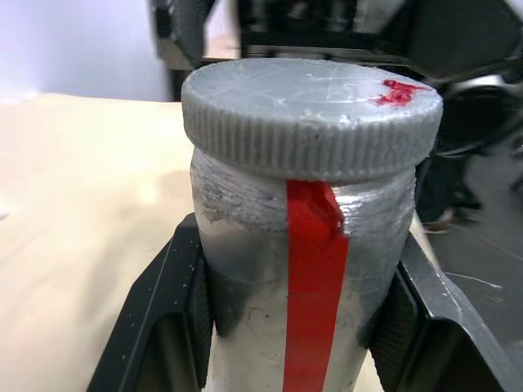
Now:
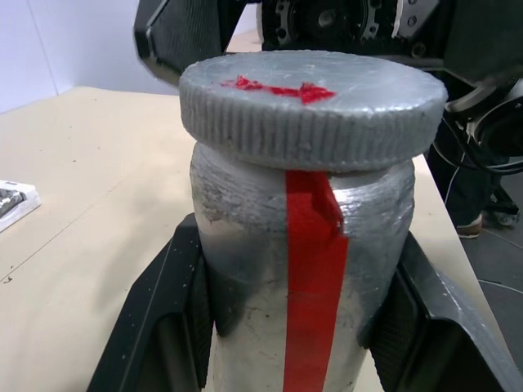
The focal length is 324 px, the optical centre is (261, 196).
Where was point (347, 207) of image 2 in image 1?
moved
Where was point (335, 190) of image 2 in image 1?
moved
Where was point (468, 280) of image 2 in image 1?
hidden
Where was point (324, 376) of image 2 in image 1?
on the gripper
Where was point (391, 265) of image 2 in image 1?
on the gripper
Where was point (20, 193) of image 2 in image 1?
out of view
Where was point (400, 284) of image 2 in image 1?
on the gripper
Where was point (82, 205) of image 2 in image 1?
[58, 213]
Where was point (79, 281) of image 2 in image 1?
[59, 289]
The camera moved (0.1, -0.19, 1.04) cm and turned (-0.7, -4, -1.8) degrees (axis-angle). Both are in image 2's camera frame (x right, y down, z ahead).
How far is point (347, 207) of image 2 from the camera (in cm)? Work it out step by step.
Same point in image 1: it moved, so can't triangulate
Estimated depth ~ 5.5 cm
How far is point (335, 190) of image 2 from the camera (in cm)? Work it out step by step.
Same point in image 1: it moved, so can't triangulate
Estimated depth ~ 5.4 cm
